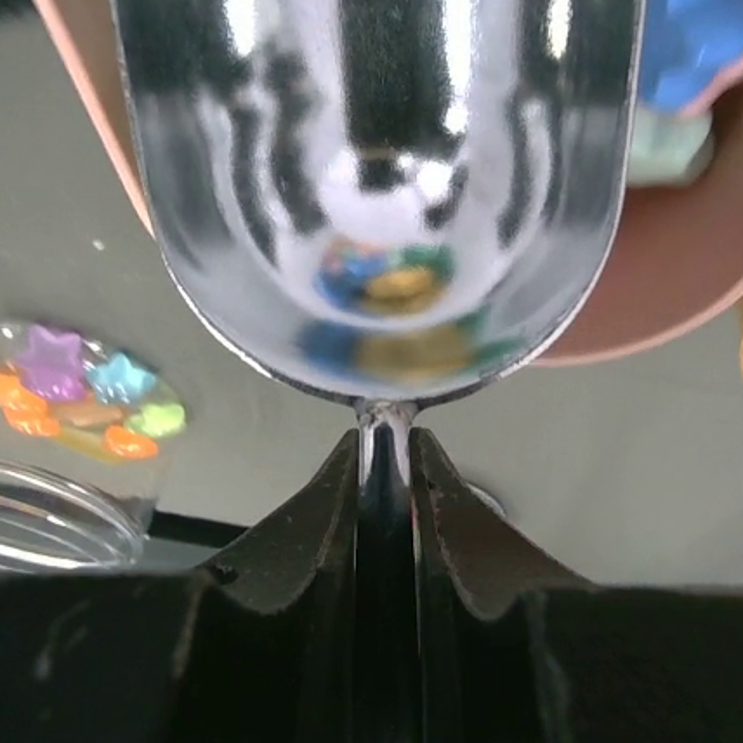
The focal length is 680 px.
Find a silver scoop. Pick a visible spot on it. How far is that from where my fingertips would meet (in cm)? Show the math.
Where the fingertips would meet: at (390, 438), depth ≈ 14.9 cm
Silver scoop: at (382, 124), depth ≈ 9.4 cm
Ahead = object depth - fingertip depth = 9.4 - 14.9 = -5.5 cm
Right of the fingertips ≈ 0.0 cm
Down from the fingertips ≈ -5.1 cm
Total distance = √(ahead² + right² + down²) = √((-5.5)² + 0.0² + (-5.1)²) = 7.5 cm
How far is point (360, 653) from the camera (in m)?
0.094
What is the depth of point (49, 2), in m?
0.084
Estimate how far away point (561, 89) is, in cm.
9.3
